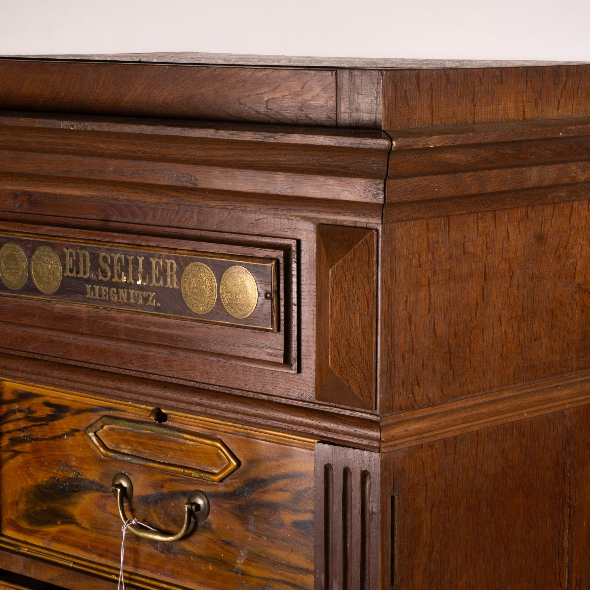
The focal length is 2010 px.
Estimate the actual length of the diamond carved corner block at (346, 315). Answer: A ruler laid along the diamond carved corner block at (346, 315) would read about 0.16 m.
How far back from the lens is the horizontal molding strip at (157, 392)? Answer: The distance from the camera to the horizontal molding strip at (157, 392) comes out to 1.93 m.
